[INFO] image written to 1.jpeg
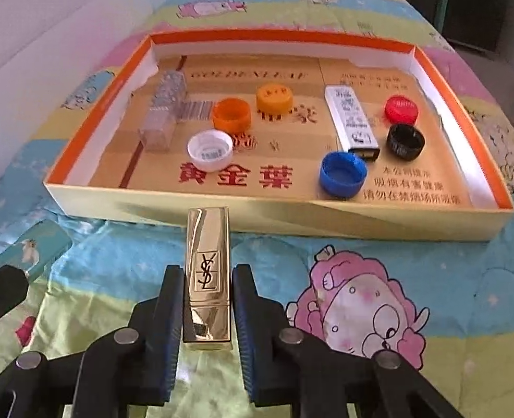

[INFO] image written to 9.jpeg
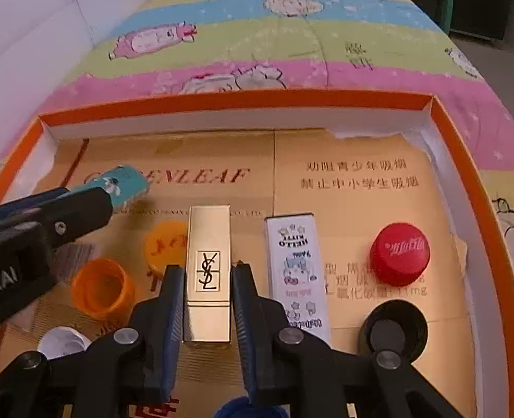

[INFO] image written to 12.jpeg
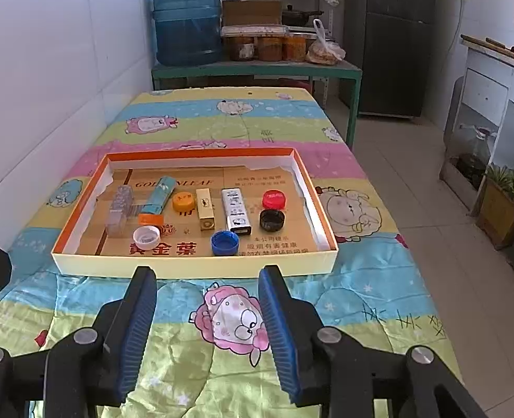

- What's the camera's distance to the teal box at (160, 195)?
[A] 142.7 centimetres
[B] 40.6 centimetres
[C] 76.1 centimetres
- B
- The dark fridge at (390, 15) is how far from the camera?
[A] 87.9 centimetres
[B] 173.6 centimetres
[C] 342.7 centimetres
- B
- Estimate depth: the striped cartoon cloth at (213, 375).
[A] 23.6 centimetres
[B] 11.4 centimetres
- A
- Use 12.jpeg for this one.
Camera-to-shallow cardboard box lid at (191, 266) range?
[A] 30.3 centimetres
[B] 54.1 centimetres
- A
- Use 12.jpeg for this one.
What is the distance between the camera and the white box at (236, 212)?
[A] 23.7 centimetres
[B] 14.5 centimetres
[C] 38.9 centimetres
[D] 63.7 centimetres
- C
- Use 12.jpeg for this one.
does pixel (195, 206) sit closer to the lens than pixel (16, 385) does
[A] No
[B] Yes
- A
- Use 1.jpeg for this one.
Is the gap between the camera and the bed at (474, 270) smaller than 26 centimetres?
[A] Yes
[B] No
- A
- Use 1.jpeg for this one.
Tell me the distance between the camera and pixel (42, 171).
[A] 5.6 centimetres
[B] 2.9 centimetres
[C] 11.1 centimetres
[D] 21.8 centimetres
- D
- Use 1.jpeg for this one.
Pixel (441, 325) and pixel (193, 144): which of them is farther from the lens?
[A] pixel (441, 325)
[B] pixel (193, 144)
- B
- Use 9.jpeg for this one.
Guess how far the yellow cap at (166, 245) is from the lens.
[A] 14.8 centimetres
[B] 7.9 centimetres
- A
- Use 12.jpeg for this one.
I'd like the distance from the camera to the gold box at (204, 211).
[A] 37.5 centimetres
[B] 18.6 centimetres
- A
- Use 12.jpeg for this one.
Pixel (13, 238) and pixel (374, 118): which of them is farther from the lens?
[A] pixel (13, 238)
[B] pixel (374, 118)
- B
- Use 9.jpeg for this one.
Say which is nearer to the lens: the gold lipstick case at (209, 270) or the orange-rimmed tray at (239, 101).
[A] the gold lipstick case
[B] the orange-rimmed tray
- A
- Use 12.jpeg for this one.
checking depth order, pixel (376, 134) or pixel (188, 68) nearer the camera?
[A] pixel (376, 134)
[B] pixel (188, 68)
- B
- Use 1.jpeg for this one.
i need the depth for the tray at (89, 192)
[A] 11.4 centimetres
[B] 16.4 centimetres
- B
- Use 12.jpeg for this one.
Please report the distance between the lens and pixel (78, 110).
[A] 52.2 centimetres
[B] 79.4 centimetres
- A
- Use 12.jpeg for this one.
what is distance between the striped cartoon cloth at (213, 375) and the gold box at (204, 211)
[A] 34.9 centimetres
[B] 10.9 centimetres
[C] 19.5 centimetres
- C
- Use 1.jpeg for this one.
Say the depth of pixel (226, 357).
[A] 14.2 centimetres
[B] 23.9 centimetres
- A
